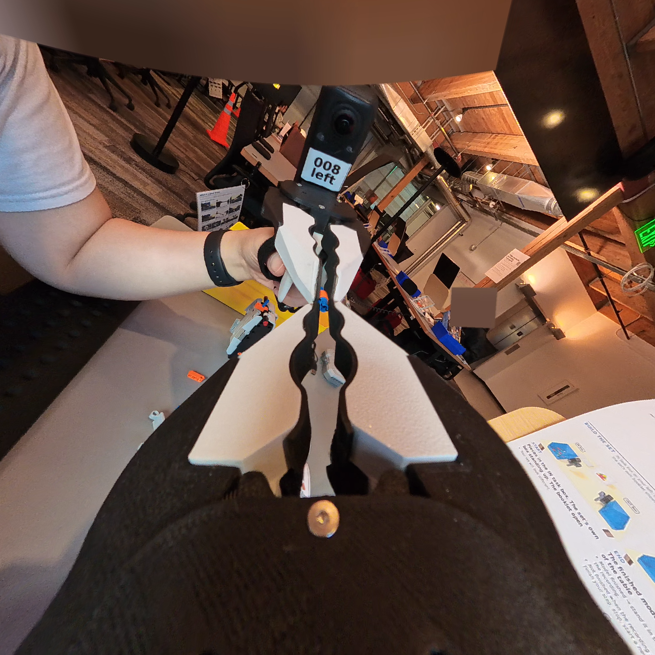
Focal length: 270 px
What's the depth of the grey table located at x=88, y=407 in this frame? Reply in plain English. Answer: The camera depth at the grey table located at x=88, y=407 is 29.9 centimetres.
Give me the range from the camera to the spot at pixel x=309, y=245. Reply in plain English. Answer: The distance from the camera to the spot at pixel x=309, y=245 comes out to 17.7 centimetres.
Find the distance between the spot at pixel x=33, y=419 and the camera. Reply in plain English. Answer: The spot at pixel x=33, y=419 has a depth from the camera of 25.6 centimetres.
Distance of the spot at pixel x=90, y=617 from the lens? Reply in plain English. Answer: Seen from the camera, the spot at pixel x=90, y=617 lies at a depth of 4.0 centimetres.
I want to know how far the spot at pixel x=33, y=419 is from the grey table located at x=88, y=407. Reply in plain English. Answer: The estimated distance from the grey table located at x=88, y=407 to the spot at pixel x=33, y=419 is 4.6 centimetres.
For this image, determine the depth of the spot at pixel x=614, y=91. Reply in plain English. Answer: The spot at pixel x=614, y=91 lies at roughly 230.9 centimetres from the camera.
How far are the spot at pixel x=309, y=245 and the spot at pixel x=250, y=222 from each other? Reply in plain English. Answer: The spot at pixel x=309, y=245 and the spot at pixel x=250, y=222 sit about 215.1 centimetres from each other.
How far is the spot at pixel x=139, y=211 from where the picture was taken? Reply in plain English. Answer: The depth of the spot at pixel x=139, y=211 is 182.5 centimetres.
